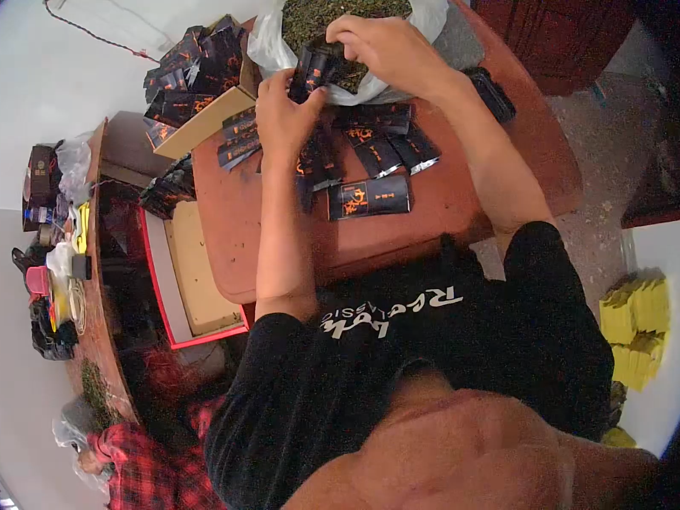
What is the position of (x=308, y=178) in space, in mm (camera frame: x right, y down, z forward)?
(-50, -127, 421)

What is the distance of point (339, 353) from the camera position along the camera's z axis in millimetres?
330

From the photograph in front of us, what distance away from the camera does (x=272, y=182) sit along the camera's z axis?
0.314 m

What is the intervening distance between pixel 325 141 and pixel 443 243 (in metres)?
0.253

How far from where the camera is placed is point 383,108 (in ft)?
1.243

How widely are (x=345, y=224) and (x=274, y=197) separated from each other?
141 millimetres

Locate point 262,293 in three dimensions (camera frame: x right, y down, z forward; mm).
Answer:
(-106, 53, 348)

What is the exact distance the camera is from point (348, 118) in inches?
15.64

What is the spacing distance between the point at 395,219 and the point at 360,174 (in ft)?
0.296

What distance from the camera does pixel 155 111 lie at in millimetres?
367

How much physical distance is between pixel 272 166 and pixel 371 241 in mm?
197

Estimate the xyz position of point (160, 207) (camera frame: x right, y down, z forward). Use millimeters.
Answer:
(-625, -169, 749)

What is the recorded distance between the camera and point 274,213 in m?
0.325

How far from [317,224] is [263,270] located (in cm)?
13.4

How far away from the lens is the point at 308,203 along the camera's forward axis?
0.433 m

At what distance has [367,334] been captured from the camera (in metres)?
0.331

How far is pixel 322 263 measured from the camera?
45.0 centimetres

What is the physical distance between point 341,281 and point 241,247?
20.9 cm
